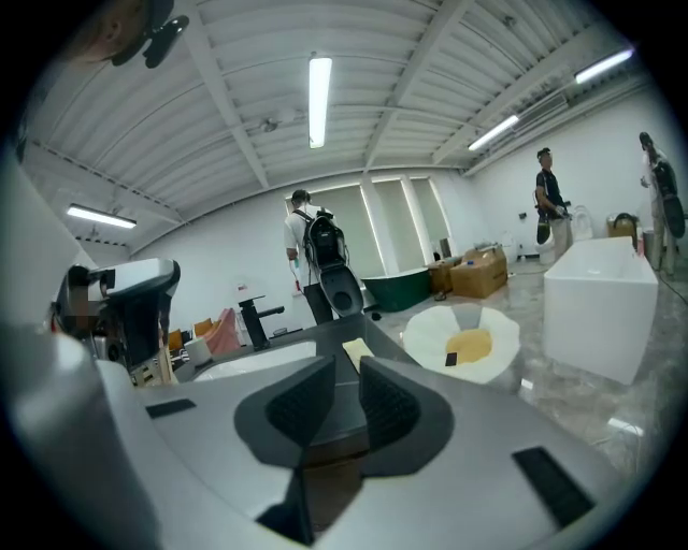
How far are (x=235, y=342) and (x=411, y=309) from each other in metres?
2.614

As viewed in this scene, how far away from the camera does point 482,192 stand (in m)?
3.242

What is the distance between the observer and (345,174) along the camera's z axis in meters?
2.991

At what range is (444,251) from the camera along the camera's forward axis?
351.9cm

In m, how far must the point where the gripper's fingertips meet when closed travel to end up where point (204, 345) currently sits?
0.673

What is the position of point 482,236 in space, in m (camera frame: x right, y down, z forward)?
(3.570, -1.040, 3.467)

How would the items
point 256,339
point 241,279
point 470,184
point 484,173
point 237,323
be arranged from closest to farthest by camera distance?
point 256,339, point 237,323, point 241,279, point 484,173, point 470,184

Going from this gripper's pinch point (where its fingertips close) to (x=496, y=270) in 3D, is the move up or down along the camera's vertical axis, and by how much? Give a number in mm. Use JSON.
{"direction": "up", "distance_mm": 145}

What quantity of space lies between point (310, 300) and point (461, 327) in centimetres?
126.0

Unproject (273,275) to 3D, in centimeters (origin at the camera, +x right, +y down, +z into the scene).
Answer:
(-128.1, -1.3, 270.7)

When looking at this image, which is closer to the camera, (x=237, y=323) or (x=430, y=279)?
(x=237, y=323)

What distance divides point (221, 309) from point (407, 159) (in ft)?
15.748

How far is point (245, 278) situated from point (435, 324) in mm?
2906

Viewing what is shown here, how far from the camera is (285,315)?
8.939 ft

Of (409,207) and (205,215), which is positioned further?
(409,207)

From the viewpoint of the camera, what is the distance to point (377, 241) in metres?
3.164

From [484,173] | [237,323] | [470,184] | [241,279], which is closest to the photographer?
[237,323]

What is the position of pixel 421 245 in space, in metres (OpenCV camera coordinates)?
(1.645, -0.673, 3.309)

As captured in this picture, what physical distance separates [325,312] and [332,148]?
260.5 cm

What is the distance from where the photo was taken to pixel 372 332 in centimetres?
43.7

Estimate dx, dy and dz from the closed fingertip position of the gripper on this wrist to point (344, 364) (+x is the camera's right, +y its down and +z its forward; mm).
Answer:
(3, 140, 220)

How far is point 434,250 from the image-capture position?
11.095 feet

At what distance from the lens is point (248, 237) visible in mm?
2627

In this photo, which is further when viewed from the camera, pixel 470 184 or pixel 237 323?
pixel 470 184

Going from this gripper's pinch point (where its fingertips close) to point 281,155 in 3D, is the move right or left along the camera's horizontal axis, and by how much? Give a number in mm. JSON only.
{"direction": "left", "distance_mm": 1000}

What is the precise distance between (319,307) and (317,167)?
263.2 cm

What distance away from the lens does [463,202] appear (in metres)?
3.403
